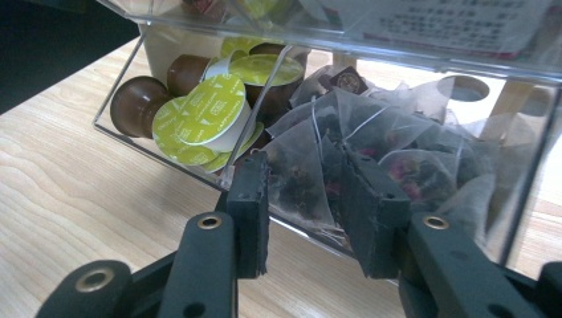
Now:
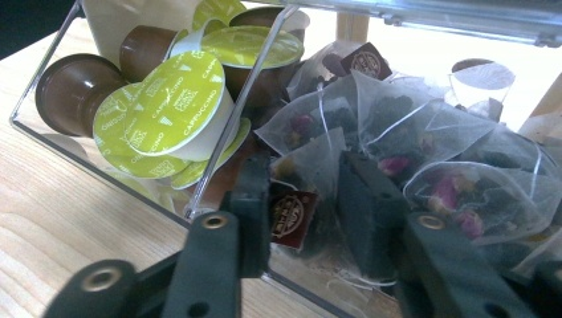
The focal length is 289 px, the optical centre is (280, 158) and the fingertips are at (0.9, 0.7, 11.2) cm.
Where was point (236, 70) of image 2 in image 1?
[254, 87]
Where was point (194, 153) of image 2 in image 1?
[223, 144]
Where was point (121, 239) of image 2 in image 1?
[163, 216]
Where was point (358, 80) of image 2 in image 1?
[339, 94]
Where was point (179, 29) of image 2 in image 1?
[211, 57]
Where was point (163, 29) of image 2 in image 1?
[200, 57]
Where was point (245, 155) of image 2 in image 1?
[259, 148]
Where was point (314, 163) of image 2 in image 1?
[307, 151]
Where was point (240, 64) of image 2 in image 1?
[256, 83]
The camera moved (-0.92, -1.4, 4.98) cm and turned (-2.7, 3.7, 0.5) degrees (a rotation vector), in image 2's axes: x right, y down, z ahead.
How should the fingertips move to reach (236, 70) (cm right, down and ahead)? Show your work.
Match in image 1: (254, 87)
Lens distortion: small
With the camera's turn undone = (254, 87) rotated by (2.7, -3.7, -0.5) degrees = (234, 72)
Parallax in x = 234 - 236 = -2 px, too small to triangulate
Depth by eye ≈ 13.1 cm
Right of the camera = (x - centre x) × depth / focal length = (236 - 280) × 13.1 / 289 = -2.0 cm
Down from the camera = (y - centre y) × depth / focal length = (70 - 158) × 13.1 / 289 = -4.0 cm
Offset = (right, down, depth) - fingertips = (-2.0, -4.0, 13.1) - (0.9, 0.7, 11.2) = (-2.9, -4.7, 1.9) cm
Between the fingers? no
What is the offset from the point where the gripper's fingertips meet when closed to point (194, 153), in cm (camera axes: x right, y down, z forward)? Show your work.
Match in image 1: (223, 144)
Lens distortion: small
With the camera's turn undone = (223, 144) rotated by (2.7, -3.7, -0.5) degrees = (203, 131)
Parallax in y = 131 - 153 = -22 px
Pixels from centre = 131 - 158 = -27 px
Depth = (focal length × move down - pixels from centre × move ahead) / parallax = (289 × (-1.4) - (-27) × 4.98) / (-22) = (-404.6 - (-134.46)) / (-22) = -270.14 / (-22) = 12.3 cm
Right of the camera = (x - centre x) × depth / focal length = (194 - 280) × 12.3 / 289 = -3.7 cm
Down from the camera = (y - centre y) × depth / focal length = (153 - 158) × 12.3 / 289 = -0.2 cm
Offset = (right, down, depth) - fingertips = (-3.7, -0.2, 12.3) - (0.9, 0.7, 11.2) = (-4.6, -0.9, 1.1) cm
Between the fingers? maybe
